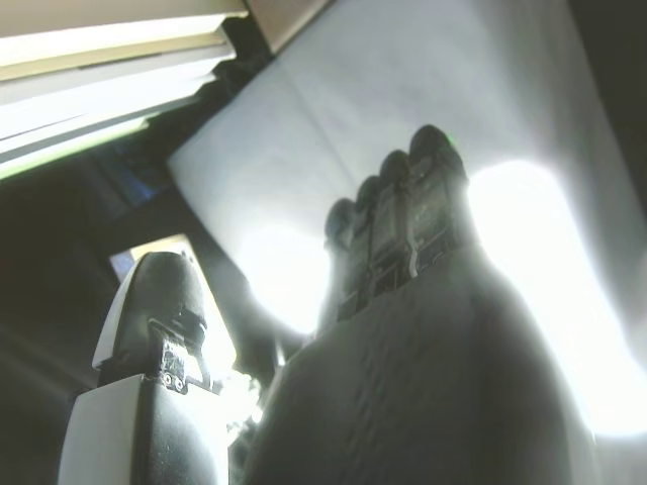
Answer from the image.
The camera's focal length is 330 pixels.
<question>Say which is nearer to the lens: pixel 509,102 or pixel 148,50.
[A] pixel 148,50
[B] pixel 509,102</question>
<answer>[A] pixel 148,50</answer>
<question>Say which is nearer to the lens: pixel 427,119 or pixel 79,79.
[A] pixel 427,119
[B] pixel 79,79</question>
<answer>[B] pixel 79,79</answer>
<question>Say which is nearer to the lens: pixel 99,61 or pixel 518,134.
[A] pixel 99,61
[B] pixel 518,134</question>
<answer>[A] pixel 99,61</answer>
<question>Find the depth of pixel 17,86.
[A] 139 millimetres
[B] 503 millimetres
[C] 959 millimetres
[D] 264 millimetres</question>
<answer>[A] 139 millimetres</answer>
<question>Pixel 99,61 from pixel 427,119, distance?
[A] 367 millimetres
[B] 559 millimetres
[C] 159 millimetres
[D] 242 millimetres</question>
<answer>[D] 242 millimetres</answer>
